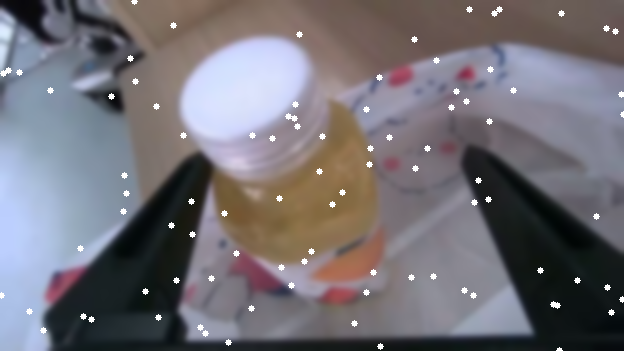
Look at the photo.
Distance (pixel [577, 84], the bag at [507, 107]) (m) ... 0.031
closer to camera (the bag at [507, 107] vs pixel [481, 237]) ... bag at [507, 107]
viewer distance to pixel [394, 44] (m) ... 0.343
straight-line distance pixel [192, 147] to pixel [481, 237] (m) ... 0.285
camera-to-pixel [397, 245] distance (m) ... 0.224
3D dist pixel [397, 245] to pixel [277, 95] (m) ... 0.177
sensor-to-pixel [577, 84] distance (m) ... 0.153
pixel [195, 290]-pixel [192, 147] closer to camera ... pixel [195, 290]
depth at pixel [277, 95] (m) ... 0.076
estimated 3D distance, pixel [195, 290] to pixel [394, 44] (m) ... 0.303
